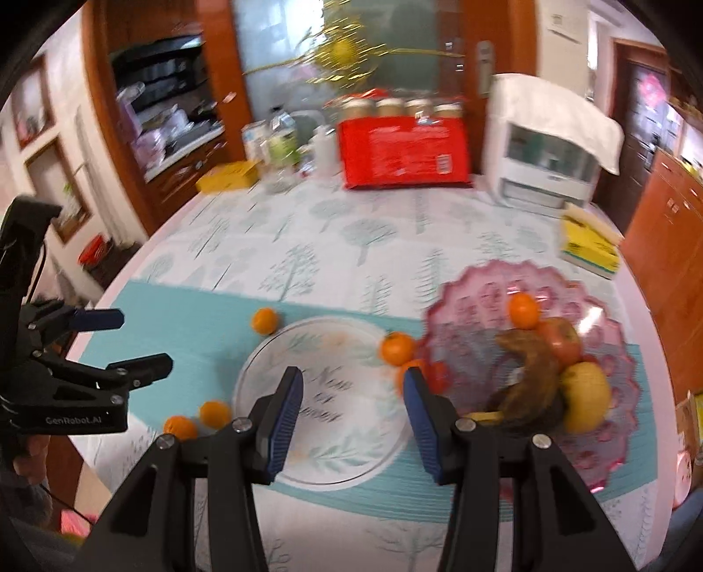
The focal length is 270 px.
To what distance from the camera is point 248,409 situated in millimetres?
266

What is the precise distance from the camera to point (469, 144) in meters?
0.552

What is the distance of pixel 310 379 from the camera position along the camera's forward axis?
288 millimetres

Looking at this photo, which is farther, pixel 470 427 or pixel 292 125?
pixel 292 125

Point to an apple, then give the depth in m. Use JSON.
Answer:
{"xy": [564, 341], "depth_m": 0.216}

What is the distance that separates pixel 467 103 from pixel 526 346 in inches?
23.76

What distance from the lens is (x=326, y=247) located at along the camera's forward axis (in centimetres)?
43.4

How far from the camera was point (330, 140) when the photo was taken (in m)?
0.560

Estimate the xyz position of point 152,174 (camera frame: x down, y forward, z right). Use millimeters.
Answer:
(-688, 1022, -1075)

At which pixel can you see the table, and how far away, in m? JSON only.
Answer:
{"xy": [395, 229], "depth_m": 0.453}

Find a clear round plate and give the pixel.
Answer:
(324,467)

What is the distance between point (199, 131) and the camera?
132.3 cm

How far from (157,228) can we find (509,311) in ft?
5.113

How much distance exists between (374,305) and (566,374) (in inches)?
9.71

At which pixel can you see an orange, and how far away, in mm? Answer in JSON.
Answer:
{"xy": [523, 310], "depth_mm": 251}

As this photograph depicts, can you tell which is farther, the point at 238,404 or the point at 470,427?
the point at 238,404

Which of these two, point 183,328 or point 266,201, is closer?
point 183,328

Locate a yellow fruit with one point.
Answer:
[586,396]

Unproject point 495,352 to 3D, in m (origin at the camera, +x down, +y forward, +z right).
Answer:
(0.058, 0.281, 0.169)

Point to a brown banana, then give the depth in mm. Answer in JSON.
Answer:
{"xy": [527, 370], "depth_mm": 192}

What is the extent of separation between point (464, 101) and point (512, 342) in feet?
1.863

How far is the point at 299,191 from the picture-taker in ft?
1.903

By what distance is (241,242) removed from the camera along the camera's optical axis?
469 millimetres
